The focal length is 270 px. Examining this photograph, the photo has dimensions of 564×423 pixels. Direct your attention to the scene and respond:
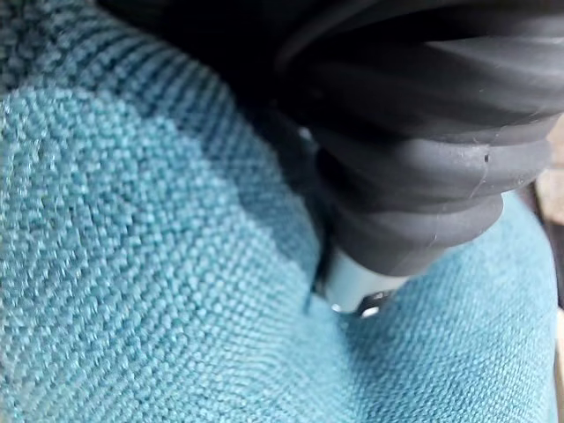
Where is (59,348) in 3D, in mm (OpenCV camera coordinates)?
(-53, 28, 63)

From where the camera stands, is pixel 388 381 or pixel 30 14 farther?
pixel 388 381

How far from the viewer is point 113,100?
2.65 inches

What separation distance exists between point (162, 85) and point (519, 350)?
133mm

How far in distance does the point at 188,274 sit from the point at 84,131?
0.041m

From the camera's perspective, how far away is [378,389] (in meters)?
0.089

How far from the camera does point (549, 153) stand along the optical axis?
6.3 centimetres

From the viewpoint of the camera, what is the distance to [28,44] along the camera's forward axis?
63 mm

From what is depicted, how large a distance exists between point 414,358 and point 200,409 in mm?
65

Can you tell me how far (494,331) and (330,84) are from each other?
0.095 meters

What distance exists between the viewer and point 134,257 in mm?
63

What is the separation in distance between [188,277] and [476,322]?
0.305ft

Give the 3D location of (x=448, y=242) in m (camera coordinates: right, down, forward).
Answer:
(0.036, 0.003, 0.062)

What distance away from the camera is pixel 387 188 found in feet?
0.203

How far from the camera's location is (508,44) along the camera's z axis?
1.78 inches

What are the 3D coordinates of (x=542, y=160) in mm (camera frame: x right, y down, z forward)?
(56, -15, 60)

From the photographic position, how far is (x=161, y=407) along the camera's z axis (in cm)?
6.6

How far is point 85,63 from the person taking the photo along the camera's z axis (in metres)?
0.067

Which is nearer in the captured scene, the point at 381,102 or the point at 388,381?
the point at 381,102

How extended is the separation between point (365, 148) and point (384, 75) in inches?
0.56
